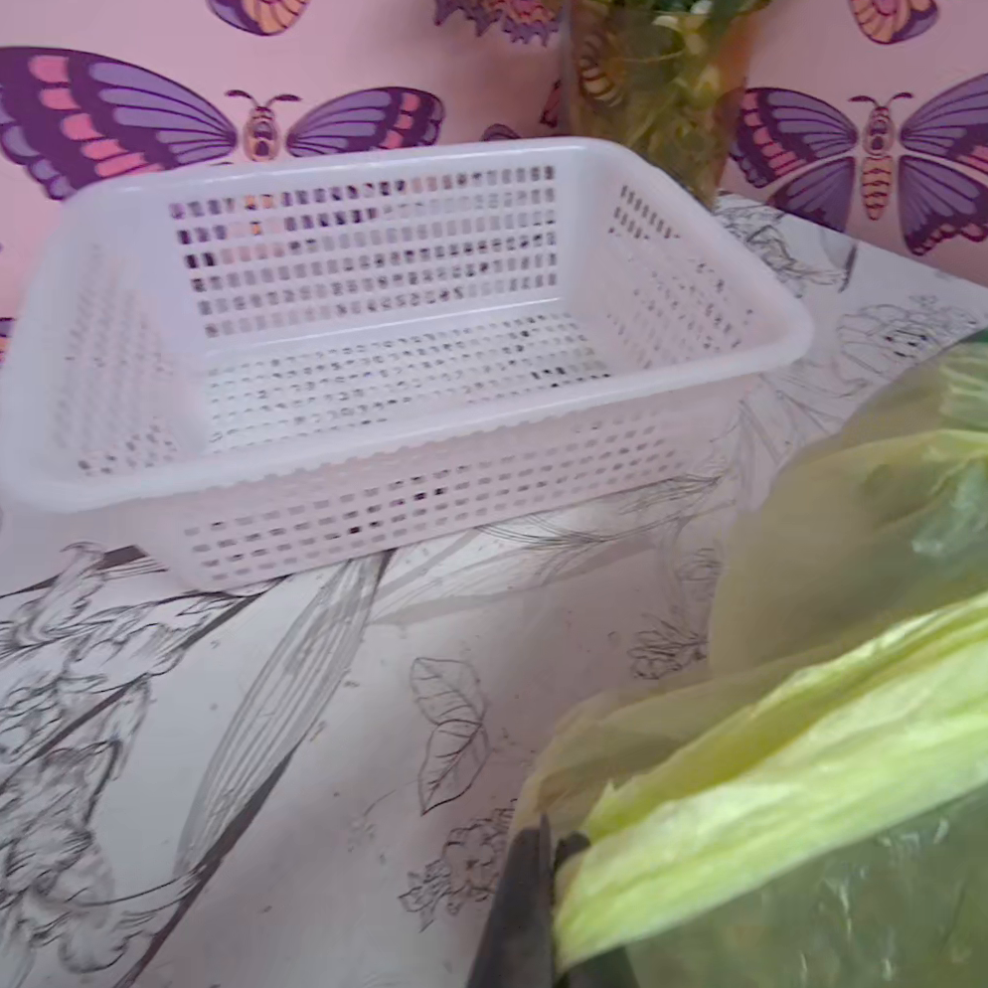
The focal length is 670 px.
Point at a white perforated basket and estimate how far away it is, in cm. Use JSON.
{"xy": [331, 361], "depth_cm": 45.8}
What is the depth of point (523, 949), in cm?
7.1
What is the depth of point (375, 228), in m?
0.447
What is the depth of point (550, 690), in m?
0.304
